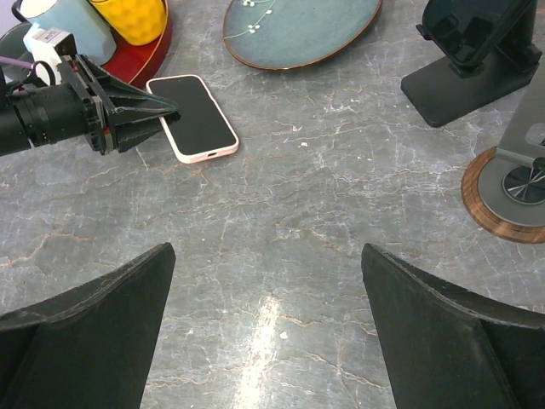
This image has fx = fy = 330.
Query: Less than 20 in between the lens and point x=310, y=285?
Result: yes
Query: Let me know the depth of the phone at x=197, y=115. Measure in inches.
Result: about 16.0 in
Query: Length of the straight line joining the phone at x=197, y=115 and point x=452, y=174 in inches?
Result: about 11.4 in
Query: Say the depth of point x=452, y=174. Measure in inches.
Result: about 12.3 in
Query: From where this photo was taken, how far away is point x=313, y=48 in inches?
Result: about 16.1 in
